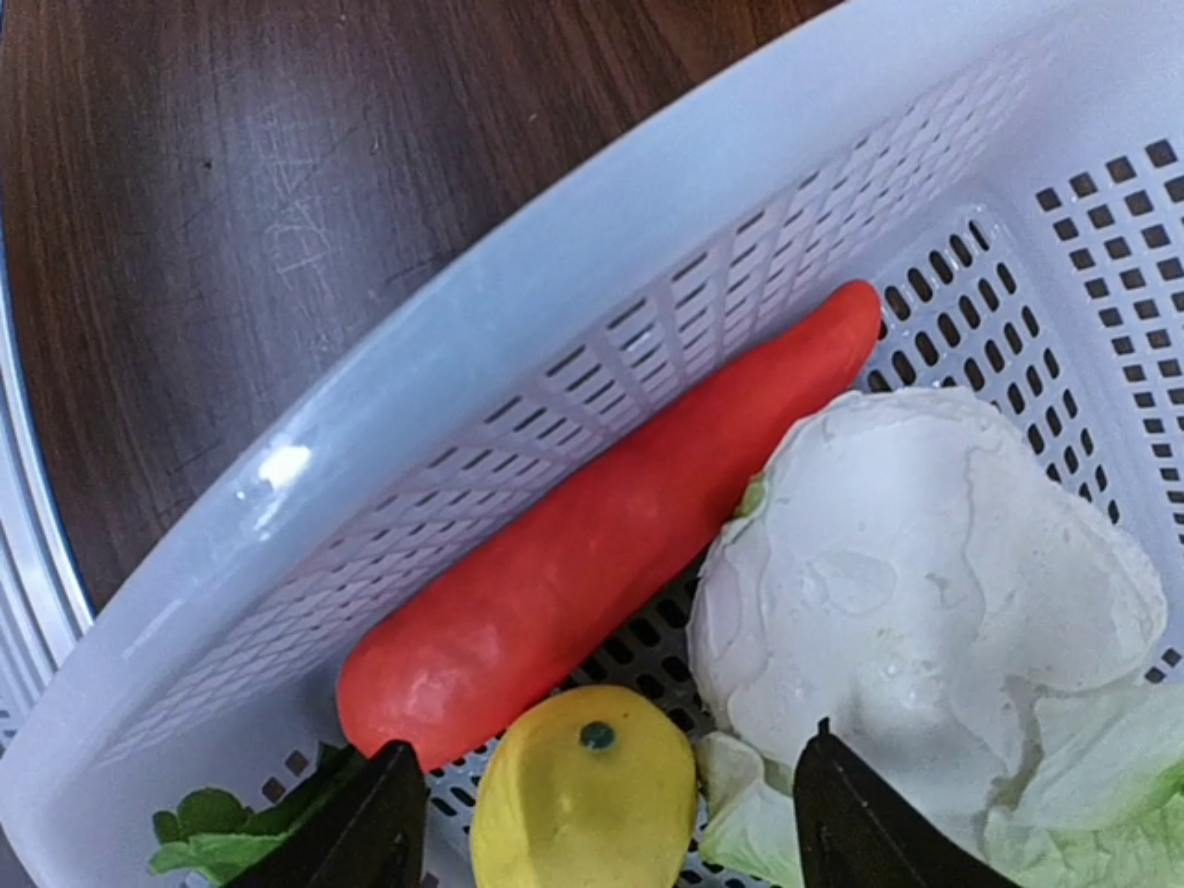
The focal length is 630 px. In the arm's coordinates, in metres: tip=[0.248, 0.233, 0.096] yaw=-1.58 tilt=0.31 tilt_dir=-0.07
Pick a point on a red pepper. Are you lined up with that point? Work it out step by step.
Red pepper: at (507, 620)
Where the gripper would land: (606, 648)
Offset right in the image ≈ -0.022 m
Offset up in the image ≈ 0.010 m
Image right, in the arm's axes = (cos(yaw), sin(yaw)) = (cos(-1.58), sin(-1.58)) = (-0.009, -1.000)
Image up, in the arm's axes = (-sin(yaw), cos(yaw)) = (1.000, -0.009)
Move = offset right × image right + offset up × image up = -0.022 × (-0.009, -1.000) + 0.010 × (1.000, -0.009) = (0.010, 0.022) m
Goal = tip + move = (0.248, 0.233) + (0.010, 0.022) = (0.258, 0.255) m
Length of the move = √(0.010² + 0.022²) = 0.024 m
Lined up (within 0.02 m)? 0.024 ≥ 0.02, so no
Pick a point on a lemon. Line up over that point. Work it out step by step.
Lemon: at (585, 794)
Where the gripper would land: (606, 648)
Offset right in the image ≈ -0.005 m
Offset up in the image ≈ -0.018 m
Image right, in the arm's axes = (cos(yaw), sin(yaw)) = (cos(-1.58), sin(-1.58)) = (-0.009, -1.000)
Image up, in the arm's axes = (-sin(yaw), cos(yaw)) = (1.000, -0.009)
Move = offset right × image right + offset up × image up = -0.005 × (-0.009, -1.000) + (-0.018) × (1.000, -0.009) = (-0.018, 0.005) m
Goal = tip + move = (0.248, 0.233) + (-0.018, 0.005) = (0.230, 0.238) m
Length of the move = √((-0.018)² + 0.005²) = 0.019 m
Lined up before moving (within 0.02 m)? 0.019 < 0.02, so yes
